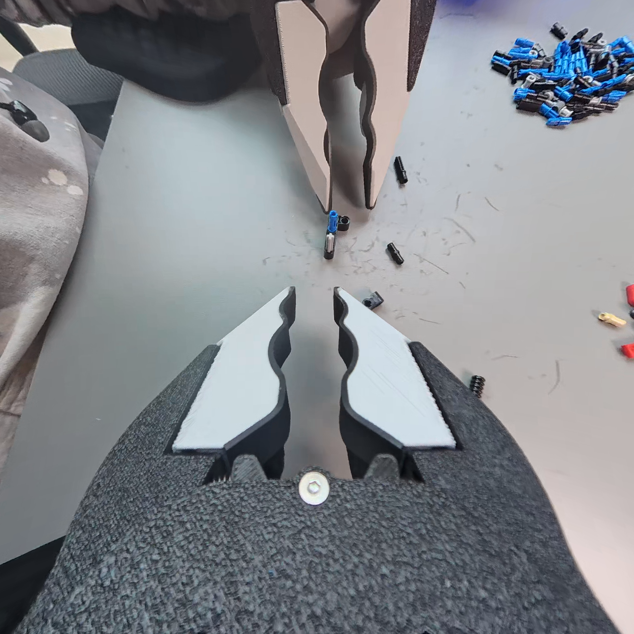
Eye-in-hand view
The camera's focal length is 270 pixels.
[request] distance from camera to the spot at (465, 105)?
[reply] 22.6 centimetres
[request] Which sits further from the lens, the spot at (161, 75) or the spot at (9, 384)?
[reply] The spot at (161, 75)
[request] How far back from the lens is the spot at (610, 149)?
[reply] 21.2 centimetres
